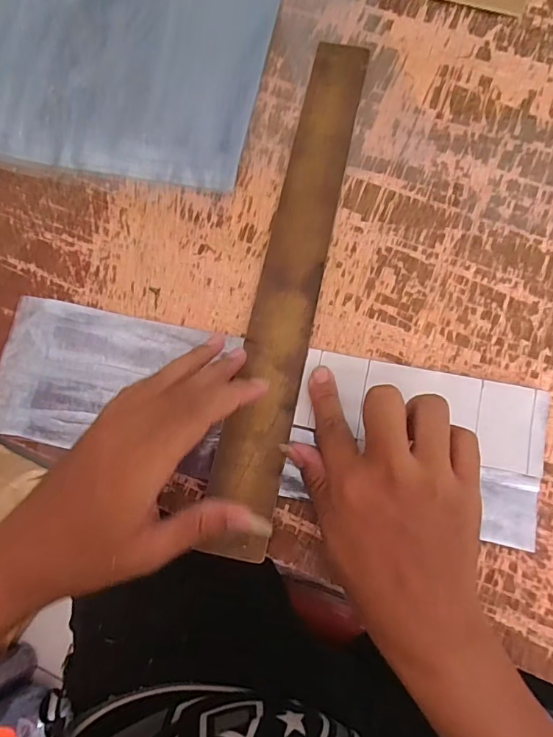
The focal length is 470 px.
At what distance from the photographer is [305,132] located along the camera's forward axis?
40.2cm

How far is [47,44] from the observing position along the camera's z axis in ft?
1.393

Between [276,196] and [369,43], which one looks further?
[369,43]

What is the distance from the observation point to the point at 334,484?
0.279 m

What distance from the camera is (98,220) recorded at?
38.7cm

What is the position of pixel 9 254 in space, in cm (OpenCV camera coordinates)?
(-21.6, -9.2, 38.1)

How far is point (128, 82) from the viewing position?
0.421 m

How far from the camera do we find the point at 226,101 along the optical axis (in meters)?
0.412

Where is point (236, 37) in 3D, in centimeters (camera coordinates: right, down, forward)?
(-3.7, -30.3, 43.1)

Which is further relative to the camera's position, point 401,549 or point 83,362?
point 83,362

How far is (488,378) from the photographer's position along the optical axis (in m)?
0.342

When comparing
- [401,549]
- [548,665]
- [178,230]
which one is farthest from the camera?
[178,230]

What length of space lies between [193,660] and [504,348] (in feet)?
1.417

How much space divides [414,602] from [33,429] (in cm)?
27.8

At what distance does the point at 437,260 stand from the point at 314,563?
24.4cm

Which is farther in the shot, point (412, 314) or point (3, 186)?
point (3, 186)

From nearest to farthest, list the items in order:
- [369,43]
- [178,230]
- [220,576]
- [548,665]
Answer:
[548,665] → [178,230] → [369,43] → [220,576]

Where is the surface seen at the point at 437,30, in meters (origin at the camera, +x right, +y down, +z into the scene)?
(0.148, -0.312, 0.434)

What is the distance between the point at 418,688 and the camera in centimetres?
24.8

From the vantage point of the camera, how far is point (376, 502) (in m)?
0.264

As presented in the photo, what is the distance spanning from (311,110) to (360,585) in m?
0.374

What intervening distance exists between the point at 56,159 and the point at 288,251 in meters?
0.216

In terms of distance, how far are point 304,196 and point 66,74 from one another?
0.799ft
